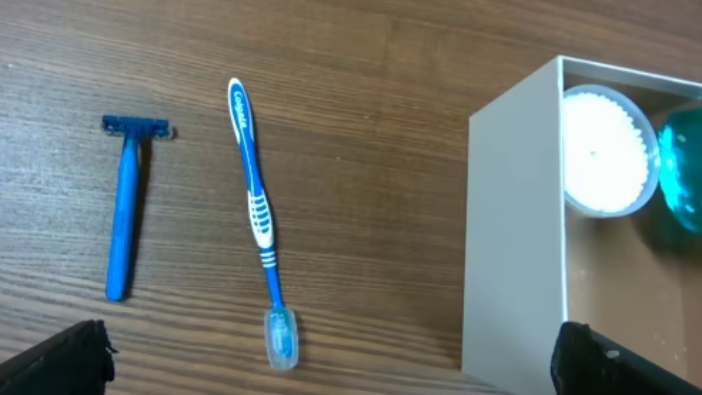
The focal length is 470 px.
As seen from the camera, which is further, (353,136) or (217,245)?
(353,136)

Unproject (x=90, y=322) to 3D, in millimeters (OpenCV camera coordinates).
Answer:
(-51, 25, 90)

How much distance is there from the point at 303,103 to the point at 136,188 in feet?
0.406

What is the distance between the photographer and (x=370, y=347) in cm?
30.5

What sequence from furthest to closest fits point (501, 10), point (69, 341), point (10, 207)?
point (501, 10)
point (10, 207)
point (69, 341)

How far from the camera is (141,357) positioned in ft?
0.892

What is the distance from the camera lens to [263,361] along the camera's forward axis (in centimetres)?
28.8

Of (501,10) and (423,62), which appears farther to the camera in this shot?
(501,10)

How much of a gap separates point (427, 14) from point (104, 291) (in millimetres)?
301

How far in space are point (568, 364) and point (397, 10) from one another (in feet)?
1.037

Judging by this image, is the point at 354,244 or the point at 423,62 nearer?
the point at 354,244

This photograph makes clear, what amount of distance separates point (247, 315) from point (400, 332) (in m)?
0.101

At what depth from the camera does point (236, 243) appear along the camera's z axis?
0.296m

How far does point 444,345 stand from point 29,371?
28.1 centimetres

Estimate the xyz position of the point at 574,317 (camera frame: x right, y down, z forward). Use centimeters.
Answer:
(16.2, 8.7, 34.4)

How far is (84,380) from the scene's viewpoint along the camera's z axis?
3.38 inches

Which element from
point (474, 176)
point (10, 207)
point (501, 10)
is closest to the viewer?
point (10, 207)

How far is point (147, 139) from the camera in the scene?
0.293 metres

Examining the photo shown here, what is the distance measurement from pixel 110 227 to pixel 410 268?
0.640 feet

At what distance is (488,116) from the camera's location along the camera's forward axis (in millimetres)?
320

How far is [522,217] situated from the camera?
266 mm

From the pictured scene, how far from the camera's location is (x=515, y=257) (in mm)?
270

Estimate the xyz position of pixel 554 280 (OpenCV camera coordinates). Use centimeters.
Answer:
(10.1, 4.1, 23.5)
